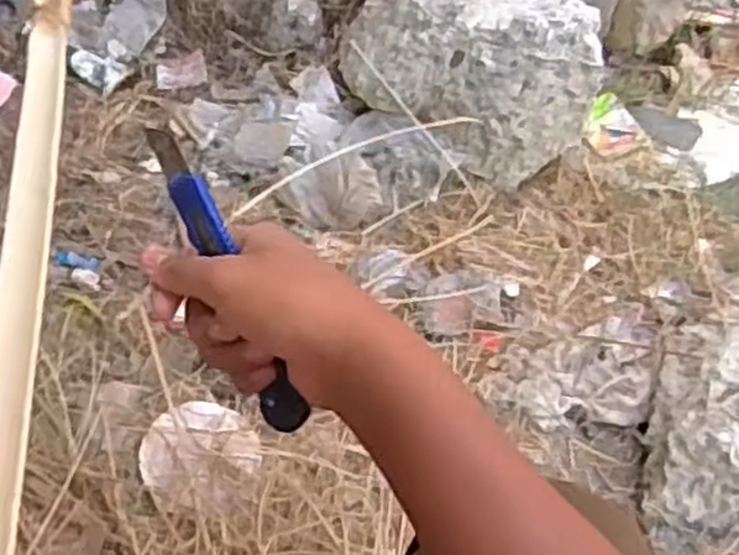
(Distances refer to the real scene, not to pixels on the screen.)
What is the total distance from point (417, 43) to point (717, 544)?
0.68 m

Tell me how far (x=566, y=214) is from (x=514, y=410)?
1.074ft

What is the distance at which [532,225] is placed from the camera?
3.777 feet

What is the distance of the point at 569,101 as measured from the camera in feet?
3.61

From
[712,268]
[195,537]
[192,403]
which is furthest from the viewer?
[712,268]

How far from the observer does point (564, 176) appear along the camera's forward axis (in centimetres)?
120.5

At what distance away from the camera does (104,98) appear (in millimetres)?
1197

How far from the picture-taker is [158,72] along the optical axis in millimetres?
1242

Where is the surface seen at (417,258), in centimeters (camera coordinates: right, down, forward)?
(5.7, -2.3, 107.3)

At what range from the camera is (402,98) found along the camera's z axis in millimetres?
1135

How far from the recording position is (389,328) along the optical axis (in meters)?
0.38

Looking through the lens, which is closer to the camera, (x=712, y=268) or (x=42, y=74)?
(x=42, y=74)

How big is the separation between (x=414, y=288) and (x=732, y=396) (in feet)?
1.18

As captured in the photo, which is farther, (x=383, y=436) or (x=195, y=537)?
(x=195, y=537)

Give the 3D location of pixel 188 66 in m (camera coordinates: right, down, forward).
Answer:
(-0.269, -0.313, 1.254)

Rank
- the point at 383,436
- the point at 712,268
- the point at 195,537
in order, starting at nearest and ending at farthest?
the point at 383,436
the point at 195,537
the point at 712,268

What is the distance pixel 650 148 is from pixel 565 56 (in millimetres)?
274

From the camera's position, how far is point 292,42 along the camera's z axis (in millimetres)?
1233

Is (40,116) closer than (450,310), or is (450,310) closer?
(40,116)

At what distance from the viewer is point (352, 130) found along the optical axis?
1.17m

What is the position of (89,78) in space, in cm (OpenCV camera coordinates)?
(-40.7, -28.9, 122.1)

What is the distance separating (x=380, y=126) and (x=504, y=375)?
14.92 inches

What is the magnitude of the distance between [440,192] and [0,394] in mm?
854
